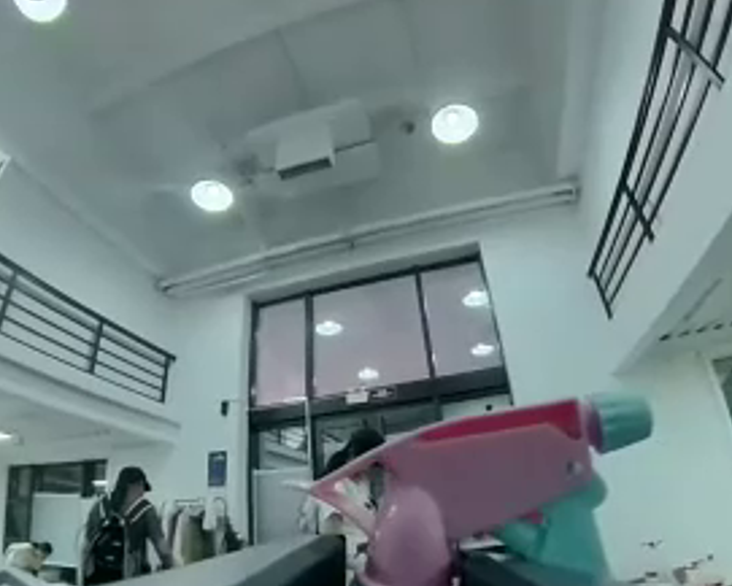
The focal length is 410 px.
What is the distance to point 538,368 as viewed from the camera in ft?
13.363

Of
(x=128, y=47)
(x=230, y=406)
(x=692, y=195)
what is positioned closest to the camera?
(x=692, y=195)

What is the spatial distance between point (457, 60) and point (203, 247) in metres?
3.970

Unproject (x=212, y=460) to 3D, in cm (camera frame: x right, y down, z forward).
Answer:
(-186.5, 194.2, 448.7)

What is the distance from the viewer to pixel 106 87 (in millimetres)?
3651

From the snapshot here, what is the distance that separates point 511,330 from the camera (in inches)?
172.18

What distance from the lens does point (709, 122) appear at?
1.936 meters

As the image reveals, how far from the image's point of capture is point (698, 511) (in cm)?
282.9

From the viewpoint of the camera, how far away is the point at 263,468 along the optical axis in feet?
15.032

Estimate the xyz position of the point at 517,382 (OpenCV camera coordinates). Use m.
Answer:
(1.611, 0.937, 4.084)

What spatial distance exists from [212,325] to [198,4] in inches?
149.89

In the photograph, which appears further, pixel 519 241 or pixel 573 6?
pixel 519 241

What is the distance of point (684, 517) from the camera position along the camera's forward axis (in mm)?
2859

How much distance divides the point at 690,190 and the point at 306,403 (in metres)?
4.425

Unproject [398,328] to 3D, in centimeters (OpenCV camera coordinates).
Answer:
(40.1, 43.7, 508.3)

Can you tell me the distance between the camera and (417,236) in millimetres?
5378

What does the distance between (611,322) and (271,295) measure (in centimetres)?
433.7

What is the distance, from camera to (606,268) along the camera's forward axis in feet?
12.924

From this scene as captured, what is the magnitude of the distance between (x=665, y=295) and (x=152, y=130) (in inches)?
204.77

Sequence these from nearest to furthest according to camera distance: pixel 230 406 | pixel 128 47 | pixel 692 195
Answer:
pixel 692 195 < pixel 128 47 < pixel 230 406

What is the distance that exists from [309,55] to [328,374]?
3.550 m

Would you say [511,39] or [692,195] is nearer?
[692,195]

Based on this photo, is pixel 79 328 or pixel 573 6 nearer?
pixel 573 6
